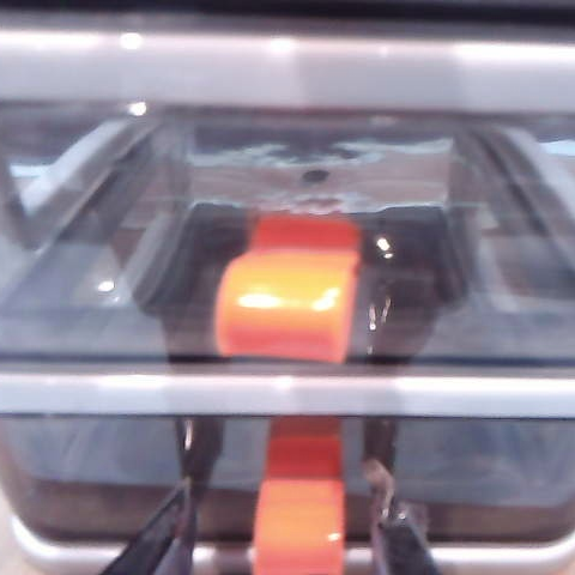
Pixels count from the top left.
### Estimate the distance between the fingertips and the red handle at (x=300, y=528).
0.4 cm

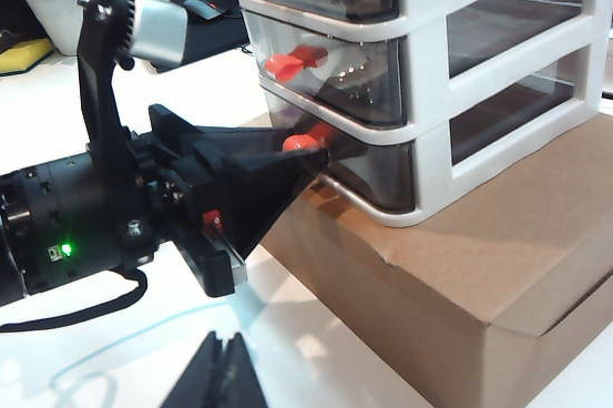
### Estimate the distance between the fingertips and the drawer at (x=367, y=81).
15.7 cm

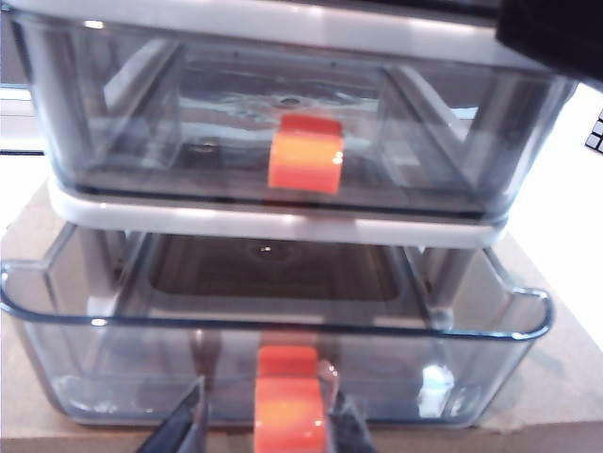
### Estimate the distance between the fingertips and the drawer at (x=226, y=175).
5.3 cm

